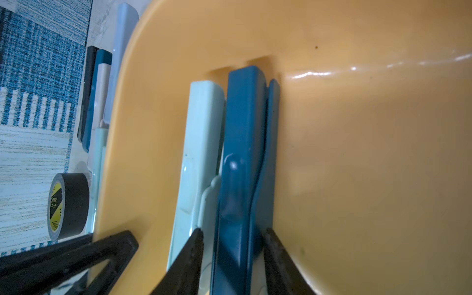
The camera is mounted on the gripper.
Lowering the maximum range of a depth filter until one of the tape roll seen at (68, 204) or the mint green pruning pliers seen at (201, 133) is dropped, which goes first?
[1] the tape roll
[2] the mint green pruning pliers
1
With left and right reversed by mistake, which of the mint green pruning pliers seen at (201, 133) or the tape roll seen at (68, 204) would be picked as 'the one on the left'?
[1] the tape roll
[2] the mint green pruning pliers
2
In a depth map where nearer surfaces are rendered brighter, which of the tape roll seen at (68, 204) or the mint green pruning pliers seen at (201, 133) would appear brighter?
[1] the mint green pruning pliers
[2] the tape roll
1
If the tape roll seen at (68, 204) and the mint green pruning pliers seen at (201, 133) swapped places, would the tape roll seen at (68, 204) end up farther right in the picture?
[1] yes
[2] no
1
